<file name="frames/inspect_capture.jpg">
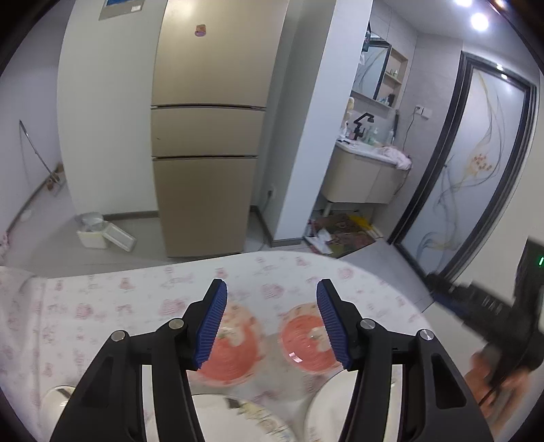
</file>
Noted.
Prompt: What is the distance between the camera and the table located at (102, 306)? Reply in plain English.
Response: Estimated at 0.27 m.

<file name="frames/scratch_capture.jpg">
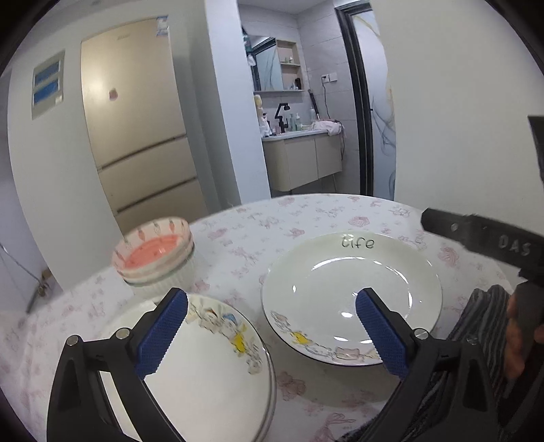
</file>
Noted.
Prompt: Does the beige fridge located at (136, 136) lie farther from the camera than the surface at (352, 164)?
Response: No

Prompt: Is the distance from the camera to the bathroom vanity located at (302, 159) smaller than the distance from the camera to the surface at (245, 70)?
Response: No

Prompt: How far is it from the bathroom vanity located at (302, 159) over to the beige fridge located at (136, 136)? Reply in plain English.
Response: approx 1.17 m

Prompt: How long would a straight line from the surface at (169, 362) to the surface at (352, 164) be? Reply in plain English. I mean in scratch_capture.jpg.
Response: Roughly 2.11 m in a straight line.

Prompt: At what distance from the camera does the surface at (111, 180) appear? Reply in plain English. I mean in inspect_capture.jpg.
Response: Estimated at 1.19 m.

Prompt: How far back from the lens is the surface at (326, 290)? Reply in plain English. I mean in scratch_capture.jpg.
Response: 0.24 m, roughly.

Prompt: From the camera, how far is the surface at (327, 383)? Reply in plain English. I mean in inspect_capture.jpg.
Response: Close to 0.24 m.

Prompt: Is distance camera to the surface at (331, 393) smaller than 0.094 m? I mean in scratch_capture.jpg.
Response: No

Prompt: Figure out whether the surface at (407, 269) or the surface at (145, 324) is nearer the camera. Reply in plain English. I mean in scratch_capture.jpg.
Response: I'd say the surface at (145, 324).

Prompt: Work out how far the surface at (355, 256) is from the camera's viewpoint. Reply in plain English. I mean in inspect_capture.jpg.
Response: It's about 1.63 m away.

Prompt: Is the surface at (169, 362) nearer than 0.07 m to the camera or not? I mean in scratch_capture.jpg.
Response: No

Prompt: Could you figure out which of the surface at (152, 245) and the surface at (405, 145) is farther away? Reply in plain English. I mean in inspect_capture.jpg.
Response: The surface at (405, 145) is deeper.

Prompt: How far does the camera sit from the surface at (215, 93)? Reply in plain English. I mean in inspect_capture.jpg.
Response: Roughly 0.71 m.

